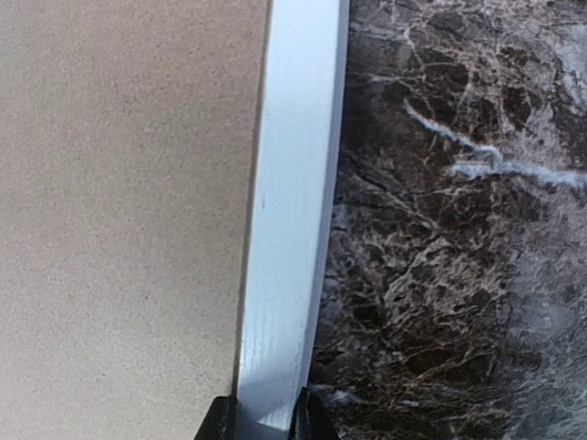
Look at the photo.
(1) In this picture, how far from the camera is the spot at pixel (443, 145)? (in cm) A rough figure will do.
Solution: 8 centimeters
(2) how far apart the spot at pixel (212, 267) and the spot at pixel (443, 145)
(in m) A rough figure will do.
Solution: 0.07 meters
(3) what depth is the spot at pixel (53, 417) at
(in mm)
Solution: 124 millimeters
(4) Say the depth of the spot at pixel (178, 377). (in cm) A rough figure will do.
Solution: 10 centimeters
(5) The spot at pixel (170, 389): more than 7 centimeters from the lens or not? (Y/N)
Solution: Y
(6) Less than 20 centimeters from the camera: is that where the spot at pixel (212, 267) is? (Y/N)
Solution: Y
